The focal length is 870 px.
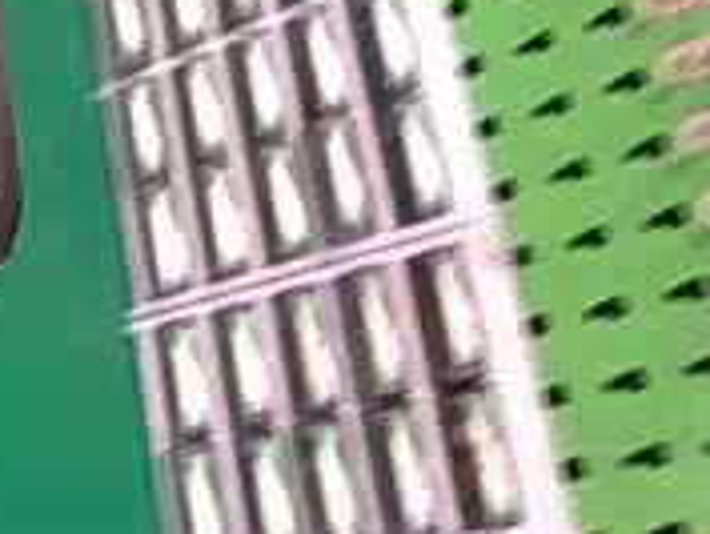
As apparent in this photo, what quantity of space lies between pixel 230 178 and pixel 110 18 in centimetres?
15.5

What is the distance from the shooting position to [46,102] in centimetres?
53.5

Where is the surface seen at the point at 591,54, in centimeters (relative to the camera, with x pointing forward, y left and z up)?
(64.3, -16.1, 14.8)

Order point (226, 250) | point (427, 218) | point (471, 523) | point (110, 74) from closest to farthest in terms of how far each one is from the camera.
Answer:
point (471, 523)
point (427, 218)
point (226, 250)
point (110, 74)

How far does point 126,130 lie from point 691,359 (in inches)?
15.63

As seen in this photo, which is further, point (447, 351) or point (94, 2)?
point (94, 2)

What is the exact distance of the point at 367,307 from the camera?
499mm

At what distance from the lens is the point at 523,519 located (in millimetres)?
458

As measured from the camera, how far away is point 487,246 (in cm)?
54.1

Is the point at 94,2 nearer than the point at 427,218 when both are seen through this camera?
No

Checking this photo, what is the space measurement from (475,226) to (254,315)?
0.139 meters

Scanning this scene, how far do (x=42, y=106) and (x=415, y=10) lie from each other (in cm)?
24.0

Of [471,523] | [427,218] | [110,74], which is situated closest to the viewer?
[471,523]

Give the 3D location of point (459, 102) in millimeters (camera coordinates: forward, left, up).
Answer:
(613, -68, 111)

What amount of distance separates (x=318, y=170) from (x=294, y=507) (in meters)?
0.198

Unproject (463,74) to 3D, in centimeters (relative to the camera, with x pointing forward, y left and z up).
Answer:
(67.1, -7.7, 14.3)

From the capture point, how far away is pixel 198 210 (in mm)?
546

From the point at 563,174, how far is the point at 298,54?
21.3 cm

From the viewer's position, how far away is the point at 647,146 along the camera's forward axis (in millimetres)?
626

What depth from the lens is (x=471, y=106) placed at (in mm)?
662

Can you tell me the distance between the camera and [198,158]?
0.552 m

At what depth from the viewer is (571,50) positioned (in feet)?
2.128

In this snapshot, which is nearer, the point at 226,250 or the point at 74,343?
the point at 74,343
